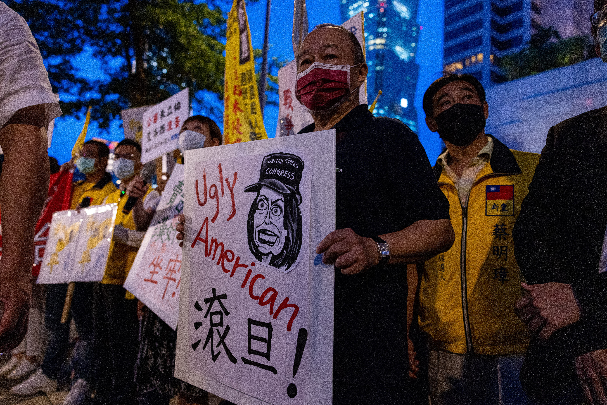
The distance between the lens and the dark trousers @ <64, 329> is 257 centimetres.
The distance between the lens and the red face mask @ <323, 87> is 117 centimetres.
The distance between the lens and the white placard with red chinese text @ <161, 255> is 182 centimetres.
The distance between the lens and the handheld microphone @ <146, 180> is 238 centimetres.
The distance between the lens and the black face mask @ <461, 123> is 152 centimetres.
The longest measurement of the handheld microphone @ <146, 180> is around 30 centimetres.
